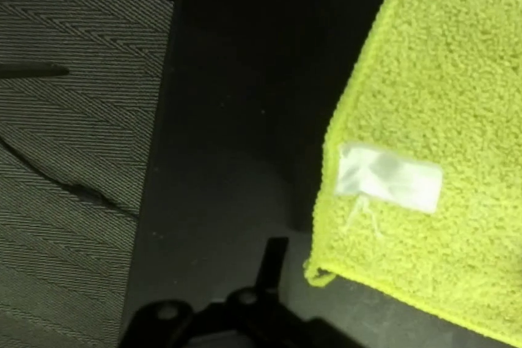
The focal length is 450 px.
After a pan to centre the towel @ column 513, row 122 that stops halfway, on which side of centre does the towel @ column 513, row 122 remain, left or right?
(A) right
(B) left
A
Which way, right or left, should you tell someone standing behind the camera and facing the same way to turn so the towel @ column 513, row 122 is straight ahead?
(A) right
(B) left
A
